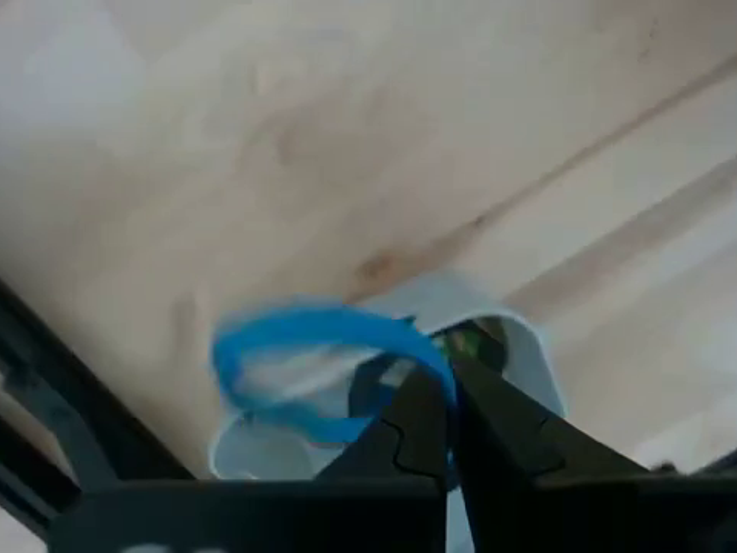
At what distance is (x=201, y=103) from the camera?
0.23m

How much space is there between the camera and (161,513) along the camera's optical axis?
0.116 feet

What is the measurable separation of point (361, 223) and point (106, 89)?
0.420ft

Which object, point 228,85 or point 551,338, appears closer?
point 228,85

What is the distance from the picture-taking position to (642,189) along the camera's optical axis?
254 mm

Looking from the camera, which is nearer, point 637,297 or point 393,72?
point 393,72

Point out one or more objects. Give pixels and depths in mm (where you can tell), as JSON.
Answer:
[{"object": "bin", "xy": [522, 361], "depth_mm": 264}, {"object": "blue rubber band", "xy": [289, 341]}]

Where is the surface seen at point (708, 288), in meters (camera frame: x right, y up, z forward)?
(0.197, -0.007, 0.275)

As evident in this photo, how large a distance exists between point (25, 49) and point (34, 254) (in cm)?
9.1

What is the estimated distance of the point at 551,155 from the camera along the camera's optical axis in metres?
0.25

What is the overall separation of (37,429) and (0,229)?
0.11 m

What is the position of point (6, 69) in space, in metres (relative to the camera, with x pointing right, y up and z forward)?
(-0.155, 0.089, 0.222)

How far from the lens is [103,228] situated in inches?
9.59

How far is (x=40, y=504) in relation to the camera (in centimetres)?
27.1

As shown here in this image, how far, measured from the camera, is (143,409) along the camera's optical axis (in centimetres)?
27.3

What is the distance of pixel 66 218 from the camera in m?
0.24

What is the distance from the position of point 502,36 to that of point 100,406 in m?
0.27

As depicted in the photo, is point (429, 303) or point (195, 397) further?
point (195, 397)
